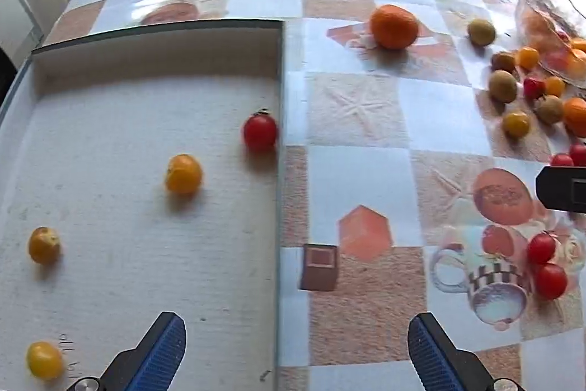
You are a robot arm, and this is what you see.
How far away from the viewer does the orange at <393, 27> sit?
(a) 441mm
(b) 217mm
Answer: b
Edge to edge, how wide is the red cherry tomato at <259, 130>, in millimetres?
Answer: 20mm
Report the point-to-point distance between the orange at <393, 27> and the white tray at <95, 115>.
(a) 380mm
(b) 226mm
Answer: b
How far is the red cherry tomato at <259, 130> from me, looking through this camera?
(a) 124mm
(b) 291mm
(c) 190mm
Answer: c
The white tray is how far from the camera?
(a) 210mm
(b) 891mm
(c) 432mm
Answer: a
